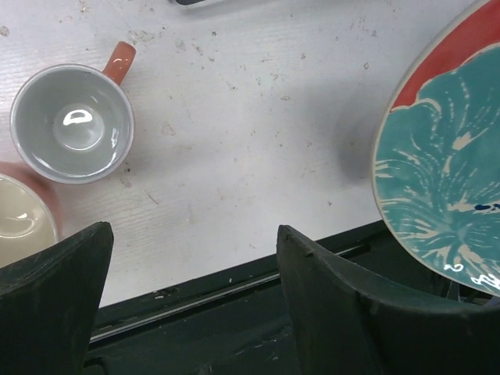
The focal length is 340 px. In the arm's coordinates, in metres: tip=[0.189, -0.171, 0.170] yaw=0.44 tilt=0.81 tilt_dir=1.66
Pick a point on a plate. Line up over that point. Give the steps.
Plate: pixel (456, 150)
Where the gripper would land: (139, 186)
Gap right in the picture ≈ 0.137 m
Gap up in the picture ≈ 0.035 m
Picture right, in the arm's axes = (cos(yaw), sin(yaw)) = (cos(0.44), sin(0.44)) = (0.905, 0.426)
Picture up, in the arm's axes = (-sin(yaw), cos(yaw)) = (-0.426, 0.905)
Move = gap right · picture right + gap up · picture up = 0.137 · (0.905, 0.426) + 0.035 · (-0.426, 0.905) = (0.109, 0.090) m
New position = tip + move = (0.189, -0.171) + (0.109, 0.090) = (0.298, -0.081) m
Distance to move = √(0.109² + 0.090²) = 0.141 m
Lined up before moving (within 0.02 m)? 0.141 ≥ 0.02, so no
